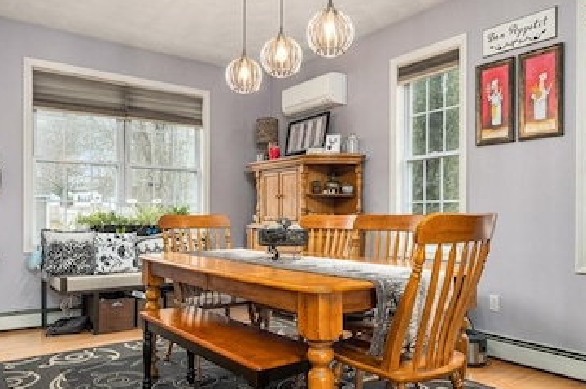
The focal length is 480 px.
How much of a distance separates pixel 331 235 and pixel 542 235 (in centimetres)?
151

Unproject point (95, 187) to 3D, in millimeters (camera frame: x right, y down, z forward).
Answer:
(-2028, -57, 4956)

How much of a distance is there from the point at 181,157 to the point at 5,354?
2.69 meters

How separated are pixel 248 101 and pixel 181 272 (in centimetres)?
371

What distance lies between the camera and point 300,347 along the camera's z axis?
209 centimetres

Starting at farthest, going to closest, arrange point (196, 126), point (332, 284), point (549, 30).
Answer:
point (196, 126)
point (549, 30)
point (332, 284)

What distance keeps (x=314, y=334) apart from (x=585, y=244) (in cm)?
232

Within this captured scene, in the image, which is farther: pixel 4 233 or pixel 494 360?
pixel 4 233

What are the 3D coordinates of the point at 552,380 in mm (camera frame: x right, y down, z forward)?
(1699, 1218, 3079)

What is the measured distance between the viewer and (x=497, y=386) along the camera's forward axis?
9.64 feet

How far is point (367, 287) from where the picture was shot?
1.82m

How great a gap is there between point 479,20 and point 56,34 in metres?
3.84

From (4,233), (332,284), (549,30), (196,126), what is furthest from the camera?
(196,126)

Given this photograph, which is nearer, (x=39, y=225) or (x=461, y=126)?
(x=461, y=126)

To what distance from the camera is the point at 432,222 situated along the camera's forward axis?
1.60 metres

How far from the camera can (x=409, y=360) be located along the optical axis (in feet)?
6.08

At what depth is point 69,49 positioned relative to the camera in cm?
479

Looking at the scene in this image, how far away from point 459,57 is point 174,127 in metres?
3.12

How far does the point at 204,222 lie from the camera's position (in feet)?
11.2

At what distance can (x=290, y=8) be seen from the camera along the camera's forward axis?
4.31m

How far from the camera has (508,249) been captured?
11.7 ft

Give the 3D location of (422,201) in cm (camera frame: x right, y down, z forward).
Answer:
(116, 7, 432)
